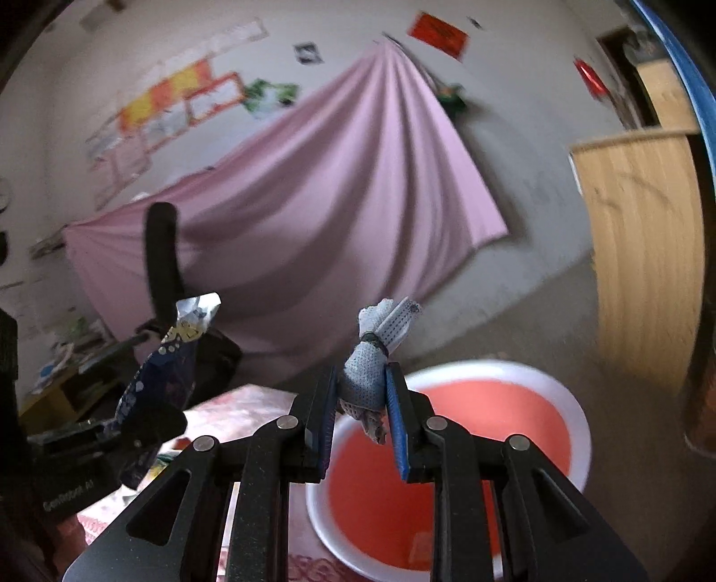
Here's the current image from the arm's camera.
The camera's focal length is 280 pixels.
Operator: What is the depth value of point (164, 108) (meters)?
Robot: 0.851 meters.
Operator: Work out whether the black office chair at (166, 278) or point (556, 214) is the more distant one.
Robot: Point (556, 214) lies farther out.
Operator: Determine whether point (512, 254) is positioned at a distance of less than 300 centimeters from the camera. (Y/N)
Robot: Y.
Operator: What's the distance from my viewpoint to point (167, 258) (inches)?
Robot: I'd say 25.7 inches.
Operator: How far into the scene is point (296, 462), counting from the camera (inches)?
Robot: Point (296, 462) sits about 2.6 inches away.
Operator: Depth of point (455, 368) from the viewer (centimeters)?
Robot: I'd say 33.9 centimeters.
